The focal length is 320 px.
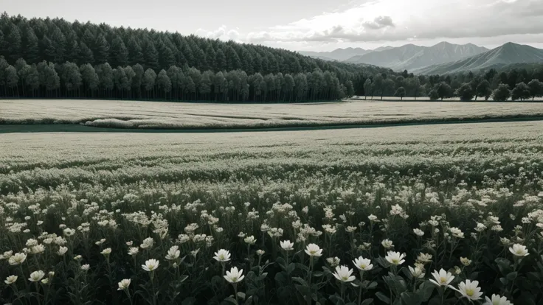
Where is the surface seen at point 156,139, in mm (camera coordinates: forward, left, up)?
(33188, 11888, 1338)

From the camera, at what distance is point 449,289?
3.32m

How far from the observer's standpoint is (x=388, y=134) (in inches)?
1328

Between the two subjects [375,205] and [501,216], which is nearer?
[501,216]

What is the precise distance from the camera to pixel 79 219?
5789 millimetres

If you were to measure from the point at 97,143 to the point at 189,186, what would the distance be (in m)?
23.8

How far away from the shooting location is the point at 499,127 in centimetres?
3716

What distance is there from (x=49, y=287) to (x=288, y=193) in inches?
239

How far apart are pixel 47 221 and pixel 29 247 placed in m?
1.98

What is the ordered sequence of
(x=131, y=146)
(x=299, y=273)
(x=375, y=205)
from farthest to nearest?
(x=131, y=146) → (x=375, y=205) → (x=299, y=273)

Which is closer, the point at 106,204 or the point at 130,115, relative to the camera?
the point at 106,204

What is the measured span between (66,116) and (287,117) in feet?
119

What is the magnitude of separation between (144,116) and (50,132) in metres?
15.4

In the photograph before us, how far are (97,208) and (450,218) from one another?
630 cm

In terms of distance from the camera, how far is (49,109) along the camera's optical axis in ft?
192

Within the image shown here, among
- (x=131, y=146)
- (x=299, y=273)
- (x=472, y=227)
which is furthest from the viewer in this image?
(x=131, y=146)

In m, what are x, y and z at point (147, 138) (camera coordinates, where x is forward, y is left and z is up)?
(33.84, 13.06, 1.44)

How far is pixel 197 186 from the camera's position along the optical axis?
11203 mm

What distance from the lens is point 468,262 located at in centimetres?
316

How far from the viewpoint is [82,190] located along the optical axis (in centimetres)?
1148

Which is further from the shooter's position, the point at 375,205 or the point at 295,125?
the point at 295,125

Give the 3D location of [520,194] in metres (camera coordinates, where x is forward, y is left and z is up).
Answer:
(7.80, -6.06, -1.01)

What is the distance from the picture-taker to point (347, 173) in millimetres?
14938
